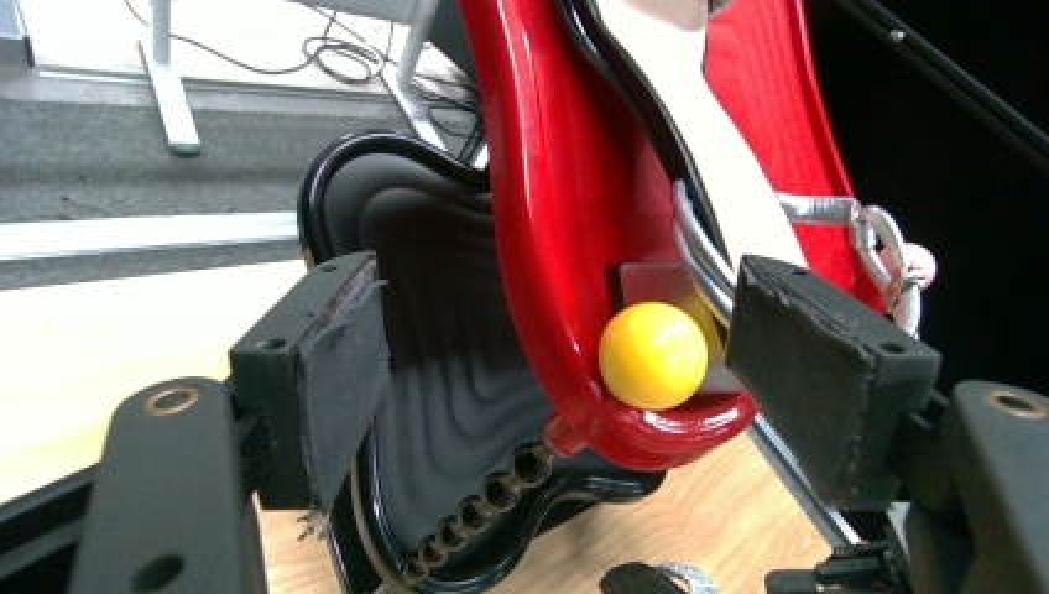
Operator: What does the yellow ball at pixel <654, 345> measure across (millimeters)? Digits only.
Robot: 31
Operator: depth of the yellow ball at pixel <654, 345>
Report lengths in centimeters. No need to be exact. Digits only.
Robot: 15
